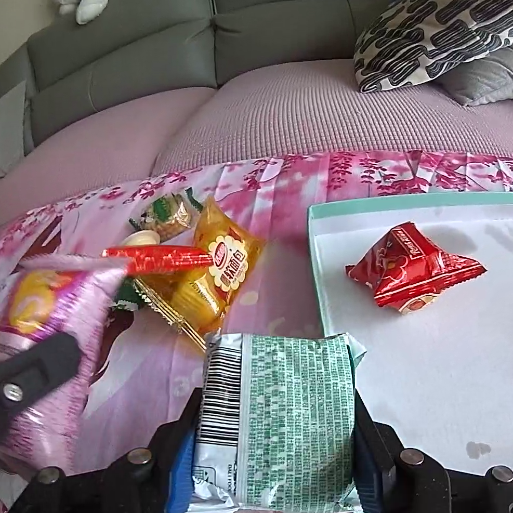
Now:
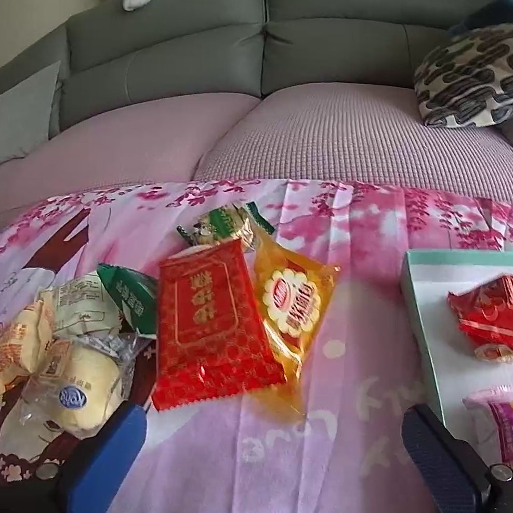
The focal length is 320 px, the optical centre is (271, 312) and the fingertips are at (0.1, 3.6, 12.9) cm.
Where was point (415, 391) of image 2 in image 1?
[319, 328]
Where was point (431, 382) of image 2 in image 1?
[321, 317]
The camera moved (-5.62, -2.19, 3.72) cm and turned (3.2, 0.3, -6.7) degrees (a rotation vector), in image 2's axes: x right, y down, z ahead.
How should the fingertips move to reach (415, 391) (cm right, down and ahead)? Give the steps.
In image 1: (319, 328)
Lens distortion: too large to triangulate
Depth by eye ≈ 17.3 cm
Right of the camera ≈ 8.6 cm
Down from the camera ≈ 4.7 cm
Offset = (right, down, depth) - fingertips = (8.6, 4.7, 17.3) - (0.1, 3.6, 12.9) = (8.5, 1.1, 4.4) cm
Between the fingers? no
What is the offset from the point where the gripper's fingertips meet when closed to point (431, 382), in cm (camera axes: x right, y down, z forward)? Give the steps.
In image 1: (321, 317)
Lens distortion: too large to triangulate
Depth by eye ≈ 15.2 cm
Right of the camera ≈ 8.5 cm
Down from the camera ≈ 3.8 cm
Offset = (right, down, depth) - fingertips = (8.5, 3.8, 15.2) - (0.1, 3.6, 12.9) = (8.4, 0.2, 2.3) cm
Between the fingers? no
